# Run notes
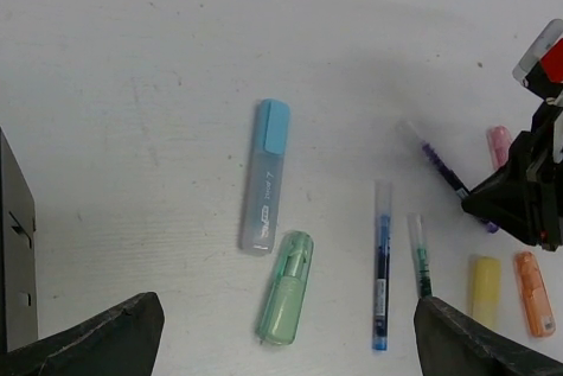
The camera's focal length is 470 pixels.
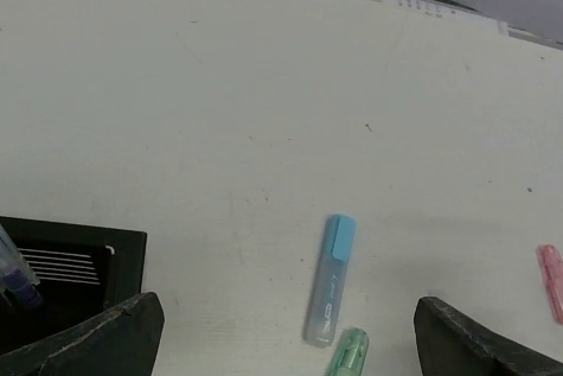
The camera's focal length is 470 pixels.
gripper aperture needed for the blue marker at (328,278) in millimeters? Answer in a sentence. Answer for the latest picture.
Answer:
The breadth of the blue marker at (328,278) is about 26 millimetres.
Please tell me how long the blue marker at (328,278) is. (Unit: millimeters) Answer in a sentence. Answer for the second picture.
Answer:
The actual length of the blue marker at (328,278) is close to 117 millimetres.
